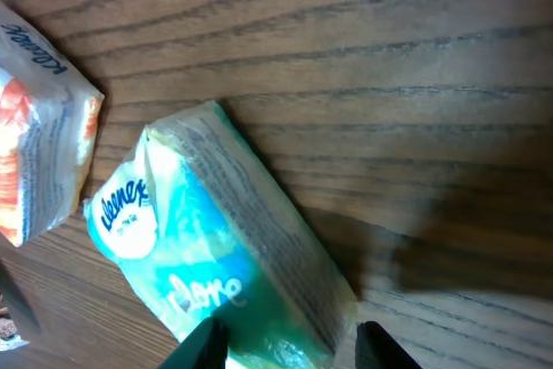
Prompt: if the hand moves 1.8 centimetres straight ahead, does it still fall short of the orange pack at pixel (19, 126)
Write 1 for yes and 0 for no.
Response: 1

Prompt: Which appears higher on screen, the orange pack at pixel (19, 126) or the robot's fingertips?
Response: the orange pack at pixel (19, 126)

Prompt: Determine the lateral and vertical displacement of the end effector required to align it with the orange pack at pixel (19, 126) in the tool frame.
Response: left by 83 millimetres and up by 47 millimetres

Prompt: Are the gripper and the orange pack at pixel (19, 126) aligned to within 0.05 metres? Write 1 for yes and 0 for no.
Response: 0

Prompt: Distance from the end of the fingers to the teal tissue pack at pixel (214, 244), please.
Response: 34 millimetres

